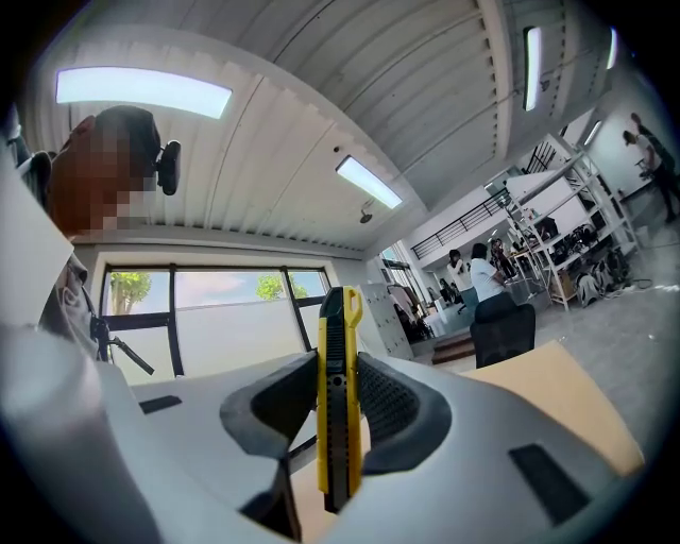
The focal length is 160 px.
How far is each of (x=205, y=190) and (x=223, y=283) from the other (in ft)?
4.173

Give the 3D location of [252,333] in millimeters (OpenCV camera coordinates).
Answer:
(-1196, 782, 2002)

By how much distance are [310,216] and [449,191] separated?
108.80 inches

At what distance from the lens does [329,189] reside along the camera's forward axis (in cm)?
190.1

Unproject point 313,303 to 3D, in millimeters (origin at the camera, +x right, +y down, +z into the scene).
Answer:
(-447, 481, 2831)

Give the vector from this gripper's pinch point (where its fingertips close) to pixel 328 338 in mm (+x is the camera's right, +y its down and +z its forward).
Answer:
(0, -9, 4)

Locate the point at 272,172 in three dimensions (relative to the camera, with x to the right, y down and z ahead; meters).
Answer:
(-0.674, -1.056, 1.401)

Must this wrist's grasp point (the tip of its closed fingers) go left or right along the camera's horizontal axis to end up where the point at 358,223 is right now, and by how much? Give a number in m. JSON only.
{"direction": "right", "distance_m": 0.367}

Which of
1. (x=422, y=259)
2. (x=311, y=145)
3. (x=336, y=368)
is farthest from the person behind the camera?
(x=422, y=259)

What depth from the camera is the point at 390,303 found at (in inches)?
123.91

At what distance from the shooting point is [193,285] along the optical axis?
5.626 ft

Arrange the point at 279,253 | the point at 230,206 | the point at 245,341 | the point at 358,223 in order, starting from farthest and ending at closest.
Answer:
the point at 358,223
the point at 279,253
the point at 245,341
the point at 230,206

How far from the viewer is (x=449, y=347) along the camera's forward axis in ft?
8.114

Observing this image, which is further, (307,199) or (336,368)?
(307,199)

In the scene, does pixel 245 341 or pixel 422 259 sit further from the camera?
pixel 422 259

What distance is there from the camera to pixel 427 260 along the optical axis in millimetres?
4919

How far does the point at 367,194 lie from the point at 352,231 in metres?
0.900

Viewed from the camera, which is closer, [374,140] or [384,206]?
[374,140]

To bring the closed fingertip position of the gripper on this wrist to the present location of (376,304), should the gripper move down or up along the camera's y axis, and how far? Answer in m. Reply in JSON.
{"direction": "down", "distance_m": 0.446}

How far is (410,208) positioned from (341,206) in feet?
5.171

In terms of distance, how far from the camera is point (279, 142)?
1.152 meters

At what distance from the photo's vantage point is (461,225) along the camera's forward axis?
449.0cm

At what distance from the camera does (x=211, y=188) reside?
1251 millimetres

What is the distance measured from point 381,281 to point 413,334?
1584 mm

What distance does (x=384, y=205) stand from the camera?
2.569 metres

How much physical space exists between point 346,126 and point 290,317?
2531 millimetres

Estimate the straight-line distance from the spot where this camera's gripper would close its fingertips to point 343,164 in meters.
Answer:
1.548
